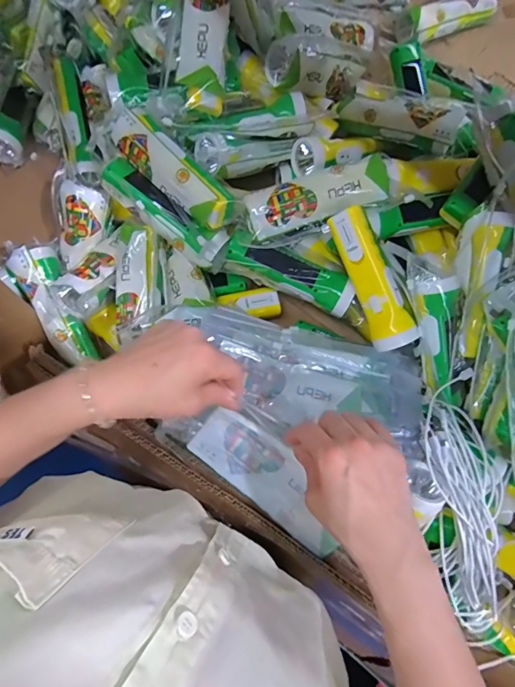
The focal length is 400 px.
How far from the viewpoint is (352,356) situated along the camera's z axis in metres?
0.479

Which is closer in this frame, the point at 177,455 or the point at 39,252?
the point at 177,455

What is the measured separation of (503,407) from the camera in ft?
1.461

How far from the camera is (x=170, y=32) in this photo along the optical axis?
0.470m

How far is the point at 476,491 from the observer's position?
408 millimetres

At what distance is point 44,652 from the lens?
0.168 m

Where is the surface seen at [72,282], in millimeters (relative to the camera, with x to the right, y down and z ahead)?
(-211, -70, 460)

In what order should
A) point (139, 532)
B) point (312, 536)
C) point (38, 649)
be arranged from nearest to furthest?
point (38, 649)
point (139, 532)
point (312, 536)

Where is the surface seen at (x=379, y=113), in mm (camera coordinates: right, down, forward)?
(163, -307, 539)

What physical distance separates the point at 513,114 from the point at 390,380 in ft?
1.068

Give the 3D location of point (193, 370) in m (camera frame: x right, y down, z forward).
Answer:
(-0.047, 0.020, 0.298)

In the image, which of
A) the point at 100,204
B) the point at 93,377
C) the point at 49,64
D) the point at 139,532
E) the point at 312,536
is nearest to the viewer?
the point at 139,532

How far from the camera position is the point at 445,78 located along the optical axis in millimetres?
590

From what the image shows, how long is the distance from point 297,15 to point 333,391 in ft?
1.600

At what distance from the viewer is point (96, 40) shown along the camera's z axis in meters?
0.522

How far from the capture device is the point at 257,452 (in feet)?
1.273

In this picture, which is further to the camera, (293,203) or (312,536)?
(293,203)

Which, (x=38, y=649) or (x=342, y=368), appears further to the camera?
(x=342, y=368)

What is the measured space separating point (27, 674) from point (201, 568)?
0.330 ft

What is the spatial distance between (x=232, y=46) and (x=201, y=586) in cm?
59.7

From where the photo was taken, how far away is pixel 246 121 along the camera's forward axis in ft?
1.652

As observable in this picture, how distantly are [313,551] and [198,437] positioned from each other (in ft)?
0.508

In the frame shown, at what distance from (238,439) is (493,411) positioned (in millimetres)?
291
